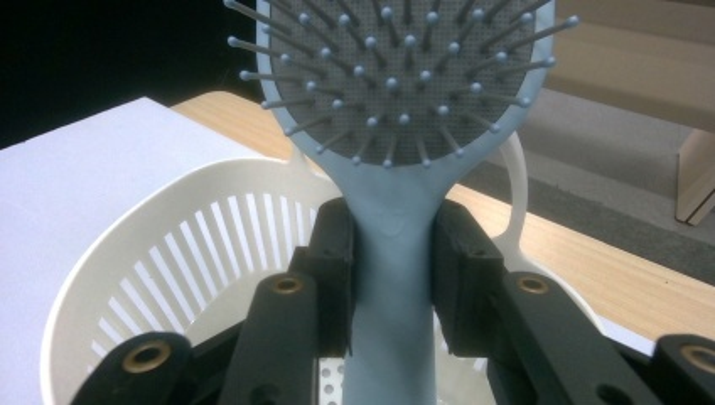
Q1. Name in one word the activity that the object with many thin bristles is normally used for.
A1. Brushing

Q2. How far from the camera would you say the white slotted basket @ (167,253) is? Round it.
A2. roughly 0.15 meters

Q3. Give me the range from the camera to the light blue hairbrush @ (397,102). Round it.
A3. roughly 0.08 meters

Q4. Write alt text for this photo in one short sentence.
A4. A black robotic gripper holds a light blue hairbrush above a white slotted basket.

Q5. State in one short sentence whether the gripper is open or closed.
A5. The gripper is closed around the handle of the item between its fingers.

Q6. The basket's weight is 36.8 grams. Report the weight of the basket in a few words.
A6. 36.8 grams

